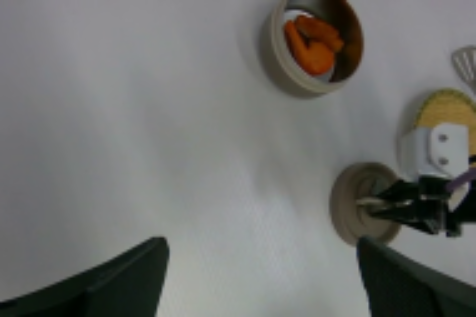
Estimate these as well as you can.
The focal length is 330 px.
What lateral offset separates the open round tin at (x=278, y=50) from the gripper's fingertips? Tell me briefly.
0.019 m to the right.

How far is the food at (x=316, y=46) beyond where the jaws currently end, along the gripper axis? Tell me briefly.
0.306 m forward.

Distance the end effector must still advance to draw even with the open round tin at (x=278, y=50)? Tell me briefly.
Roughly 0.263 m.

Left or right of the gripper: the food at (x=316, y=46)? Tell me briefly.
Easy: right.

